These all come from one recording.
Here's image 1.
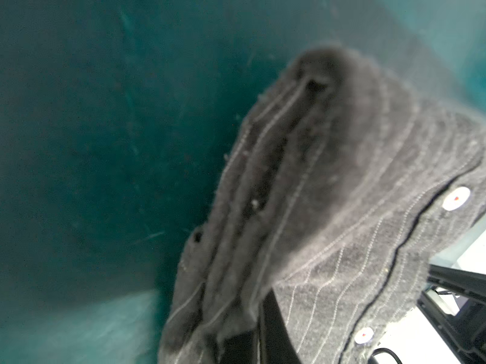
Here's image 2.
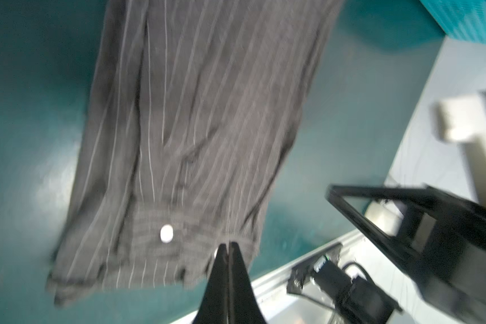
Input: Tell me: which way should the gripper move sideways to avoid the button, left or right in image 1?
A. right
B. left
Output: B.
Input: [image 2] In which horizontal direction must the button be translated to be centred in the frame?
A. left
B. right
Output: B.
